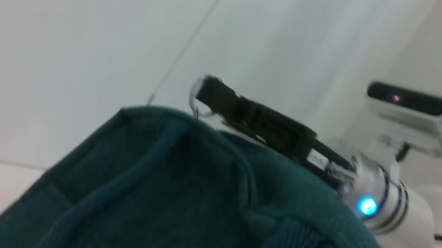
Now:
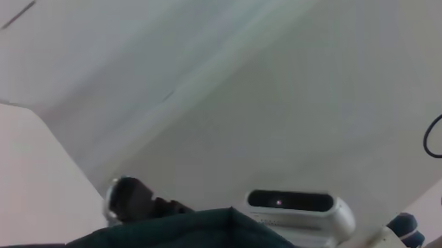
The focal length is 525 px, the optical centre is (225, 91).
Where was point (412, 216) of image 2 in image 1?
out of view
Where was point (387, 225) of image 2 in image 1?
out of view
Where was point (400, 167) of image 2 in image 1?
out of view
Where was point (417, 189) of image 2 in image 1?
out of view
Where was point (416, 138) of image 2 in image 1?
out of view
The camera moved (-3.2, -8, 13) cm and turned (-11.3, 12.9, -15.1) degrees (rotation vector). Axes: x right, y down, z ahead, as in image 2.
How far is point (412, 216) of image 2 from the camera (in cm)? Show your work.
Match in image 1: out of view, so can't triangulate
Estimated depth ≈ 159.4 cm
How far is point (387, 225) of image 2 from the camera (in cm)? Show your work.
Match in image 1: out of view, so can't triangulate
Estimated depth ≈ 149.5 cm
